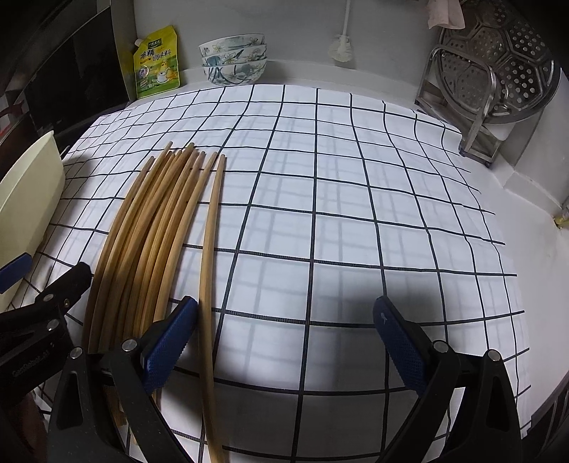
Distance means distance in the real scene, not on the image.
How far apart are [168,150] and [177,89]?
315mm

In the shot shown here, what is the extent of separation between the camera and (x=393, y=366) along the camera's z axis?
0.318 feet

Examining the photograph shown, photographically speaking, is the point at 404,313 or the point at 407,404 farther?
the point at 404,313

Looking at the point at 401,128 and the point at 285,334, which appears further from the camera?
the point at 401,128

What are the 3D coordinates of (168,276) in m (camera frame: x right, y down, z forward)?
(-0.072, 0.021, 0.119)

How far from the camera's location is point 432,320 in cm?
11.0

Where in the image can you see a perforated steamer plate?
(497, 71)

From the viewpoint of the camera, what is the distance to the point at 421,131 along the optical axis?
233 millimetres

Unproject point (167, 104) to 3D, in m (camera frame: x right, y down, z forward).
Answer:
(-0.194, -0.226, 0.266)

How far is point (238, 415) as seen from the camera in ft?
0.271

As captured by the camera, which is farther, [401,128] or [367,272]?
[401,128]

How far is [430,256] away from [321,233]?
0.085 metres

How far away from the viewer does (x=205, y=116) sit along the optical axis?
24.3cm

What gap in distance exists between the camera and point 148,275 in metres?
0.118

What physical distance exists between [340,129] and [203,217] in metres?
0.187

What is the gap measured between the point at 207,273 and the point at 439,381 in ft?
0.408

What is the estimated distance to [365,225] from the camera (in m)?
0.150

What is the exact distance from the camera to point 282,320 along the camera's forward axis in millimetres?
113
